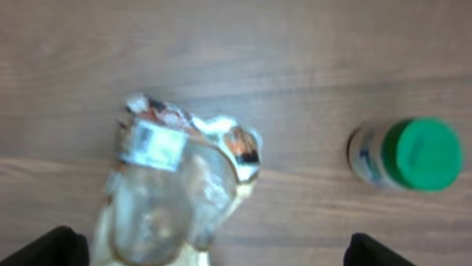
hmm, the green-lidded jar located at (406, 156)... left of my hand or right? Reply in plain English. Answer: Going by the photo, right.
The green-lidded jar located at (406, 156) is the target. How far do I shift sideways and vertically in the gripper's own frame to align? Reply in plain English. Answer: It's 6.6 inches right and 3.6 inches down in the gripper's frame.
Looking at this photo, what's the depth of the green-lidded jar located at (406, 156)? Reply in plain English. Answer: That's 12.2 inches.
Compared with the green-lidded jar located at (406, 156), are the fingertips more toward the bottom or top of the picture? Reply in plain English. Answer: The fingertips are closer to the bottom edge than the green-lidded jar located at (406, 156).
